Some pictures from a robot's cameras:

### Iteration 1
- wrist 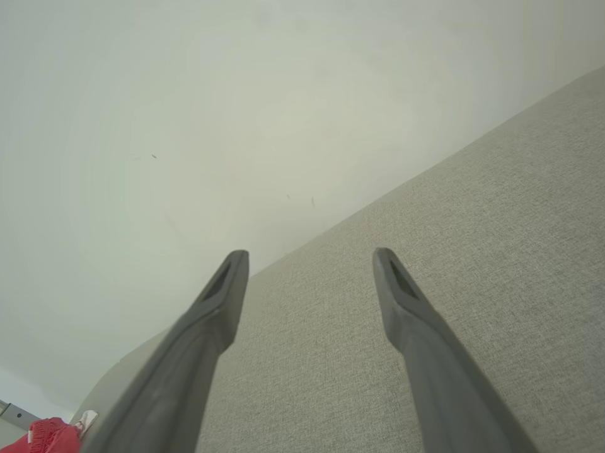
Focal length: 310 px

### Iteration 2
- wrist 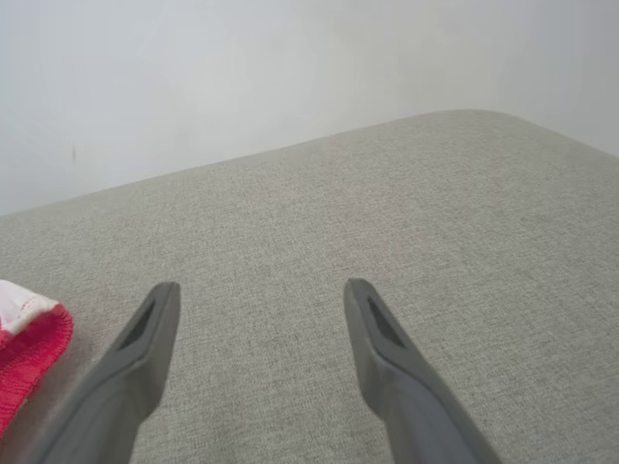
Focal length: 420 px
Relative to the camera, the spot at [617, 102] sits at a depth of 67.9 centimeters.
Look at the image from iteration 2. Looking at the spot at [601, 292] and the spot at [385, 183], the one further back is the spot at [385, 183].
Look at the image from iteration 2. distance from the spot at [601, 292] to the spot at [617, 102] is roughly 62.9 centimeters
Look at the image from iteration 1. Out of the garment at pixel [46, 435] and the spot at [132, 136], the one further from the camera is the spot at [132, 136].
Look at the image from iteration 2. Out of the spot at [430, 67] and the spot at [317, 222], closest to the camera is the spot at [317, 222].
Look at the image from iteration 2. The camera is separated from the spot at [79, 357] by 18.5 centimeters.
